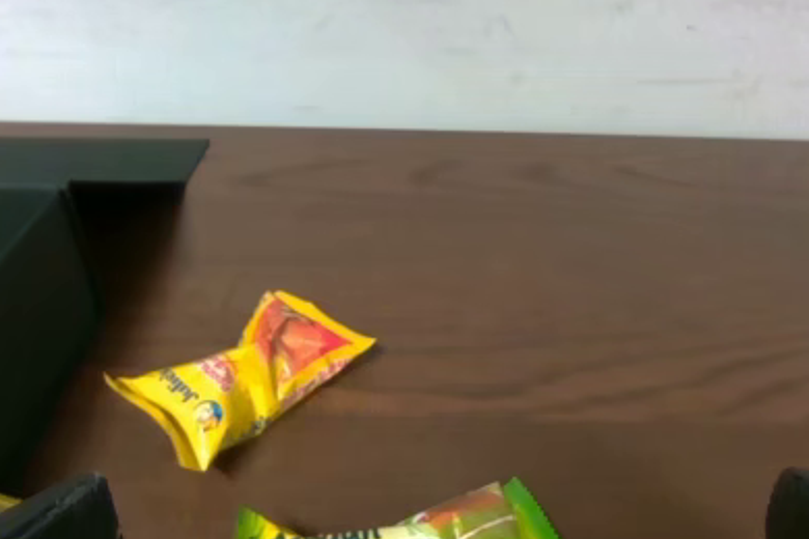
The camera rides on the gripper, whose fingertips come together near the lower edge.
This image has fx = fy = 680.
**Question:** Project the fingertip-to-yellow packet near (x=214, y=396) vector onto the approach axis: how long is it?
**Answer:** approximately 169 millimeters

**Question:** Find the left/right offset of the yellow packet near (x=214, y=396) relative to the tips of the gripper.
**Answer:** 94 millimeters left

